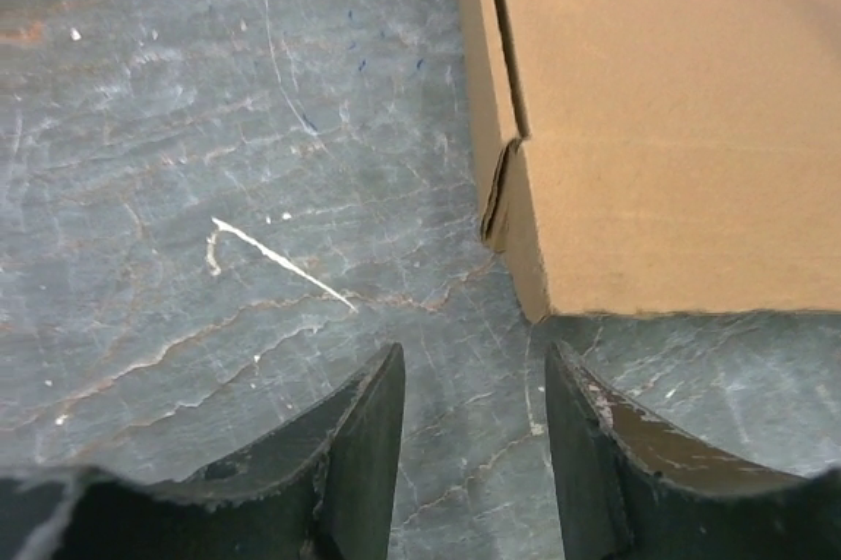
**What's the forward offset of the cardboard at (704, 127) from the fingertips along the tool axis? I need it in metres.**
0.079 m

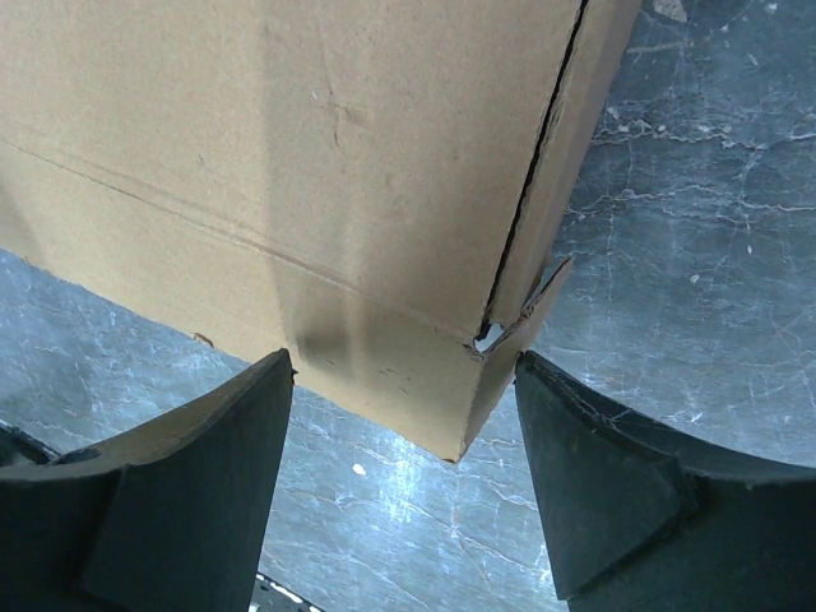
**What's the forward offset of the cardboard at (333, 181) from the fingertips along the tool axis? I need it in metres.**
0.010 m

